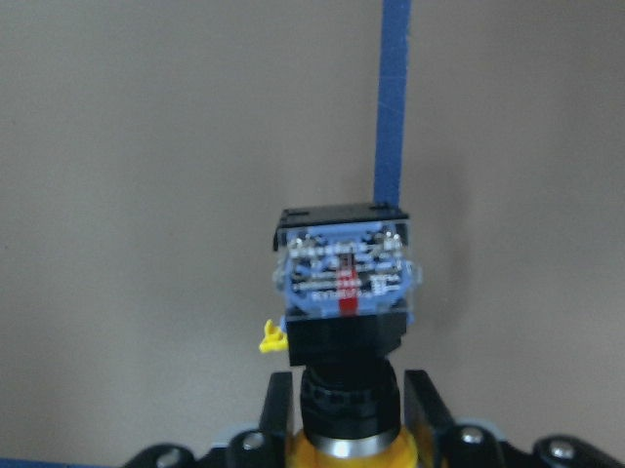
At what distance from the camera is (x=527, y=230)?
17.0 centimetres

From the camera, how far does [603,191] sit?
165mm

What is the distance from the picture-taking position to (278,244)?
11.1cm

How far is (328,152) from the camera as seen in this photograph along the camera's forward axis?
17.1cm

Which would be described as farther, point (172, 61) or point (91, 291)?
point (91, 291)

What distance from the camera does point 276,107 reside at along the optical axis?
17.0cm

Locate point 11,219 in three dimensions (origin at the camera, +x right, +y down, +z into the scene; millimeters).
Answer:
(-126, -7, 188)

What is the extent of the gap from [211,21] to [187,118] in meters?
0.036

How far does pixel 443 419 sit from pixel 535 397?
3.20 inches

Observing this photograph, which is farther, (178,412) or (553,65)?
(178,412)

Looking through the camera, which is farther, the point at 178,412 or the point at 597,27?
the point at 178,412

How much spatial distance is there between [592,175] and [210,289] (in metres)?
0.151

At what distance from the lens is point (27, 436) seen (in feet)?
0.677

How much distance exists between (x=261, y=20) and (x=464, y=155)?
8.9 centimetres

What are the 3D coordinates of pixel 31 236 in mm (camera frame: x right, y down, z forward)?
(-117, 0, 188)

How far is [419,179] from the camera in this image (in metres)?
0.170

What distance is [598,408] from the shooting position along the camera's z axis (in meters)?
0.180
